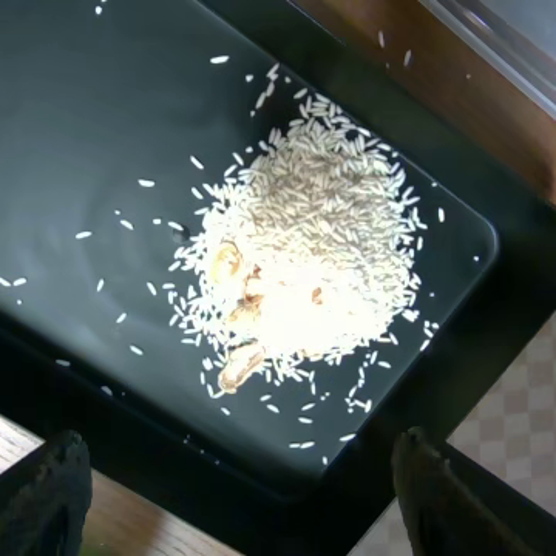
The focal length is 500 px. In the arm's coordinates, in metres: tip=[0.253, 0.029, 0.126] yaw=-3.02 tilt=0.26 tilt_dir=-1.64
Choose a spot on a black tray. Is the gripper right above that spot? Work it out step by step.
Black tray: pixel (254, 491)
Spot straight below the gripper: (222, 296)
Gap right in the picture ≈ 0.016 m
Gap up in the picture ≈ -0.099 m
Picture right, in the arm's axes = (cos(yaw), sin(yaw)) = (cos(-3.02), sin(-3.02)) = (-0.993, -0.121)
Picture up, in the arm's axes = (-sin(yaw), cos(yaw)) = (0.121, -0.993)
Move = gap right · picture right + gap up · picture up = 0.016 · (-0.993, -0.121) + (-0.099) · (0.121, -0.993) = (-0.028, 0.096) m
Target = tip + move = (0.253, 0.029) + (-0.028, 0.096) = (0.225, 0.125) m
Distance to move = √((-0.028)² + 0.096²) = 0.100 m
Lined up (within 0.02 m)? 0.100 ≥ 0.02, so no
